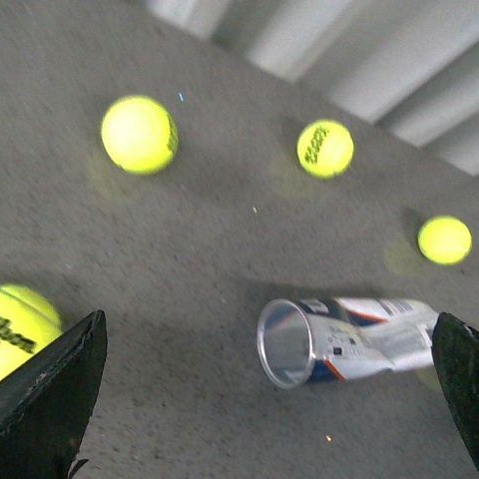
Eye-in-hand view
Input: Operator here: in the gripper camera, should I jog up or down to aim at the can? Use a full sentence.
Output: To point straight at the can, the robot's hand shifts in its camera picture down.
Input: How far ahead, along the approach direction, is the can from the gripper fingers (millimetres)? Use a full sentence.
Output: Depth-wise, along the approach, the can lies in front of the fingers by 188 mm.
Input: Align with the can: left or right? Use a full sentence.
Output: With the gripper as reference, the can sits to the right.
